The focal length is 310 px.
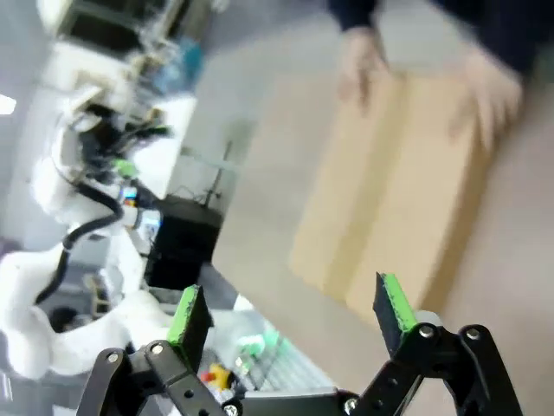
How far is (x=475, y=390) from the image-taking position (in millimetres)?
69

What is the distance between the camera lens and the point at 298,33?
220.2 centimetres

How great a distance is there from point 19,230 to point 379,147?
16.182 feet

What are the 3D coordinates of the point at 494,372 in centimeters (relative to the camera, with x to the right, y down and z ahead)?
(6.3, 4.6, 6.7)

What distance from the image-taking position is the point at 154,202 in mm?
1794

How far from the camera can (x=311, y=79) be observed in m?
0.765

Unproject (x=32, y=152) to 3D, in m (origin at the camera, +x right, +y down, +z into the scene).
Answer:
(-3.364, -0.836, 3.339)

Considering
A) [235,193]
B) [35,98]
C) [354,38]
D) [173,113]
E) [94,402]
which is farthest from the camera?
[35,98]

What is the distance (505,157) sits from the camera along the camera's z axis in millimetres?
375

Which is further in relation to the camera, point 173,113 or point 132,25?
point 132,25

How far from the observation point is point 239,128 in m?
2.528

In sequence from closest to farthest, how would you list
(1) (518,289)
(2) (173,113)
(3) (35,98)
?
(1) (518,289), (2) (173,113), (3) (35,98)

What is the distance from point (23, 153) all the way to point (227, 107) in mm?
3059

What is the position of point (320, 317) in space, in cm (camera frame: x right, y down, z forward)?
(8.3, 20.1, 58.6)

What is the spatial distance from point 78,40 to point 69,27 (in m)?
0.256

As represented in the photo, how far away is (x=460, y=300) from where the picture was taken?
393 millimetres

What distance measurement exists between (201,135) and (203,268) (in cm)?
136.9

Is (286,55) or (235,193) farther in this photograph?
(286,55)

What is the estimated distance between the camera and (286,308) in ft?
2.159

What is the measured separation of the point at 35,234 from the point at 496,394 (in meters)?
5.076

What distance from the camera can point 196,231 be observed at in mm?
1821

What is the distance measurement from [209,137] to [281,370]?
247.7 cm

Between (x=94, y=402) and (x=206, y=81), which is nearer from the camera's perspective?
(x=94, y=402)
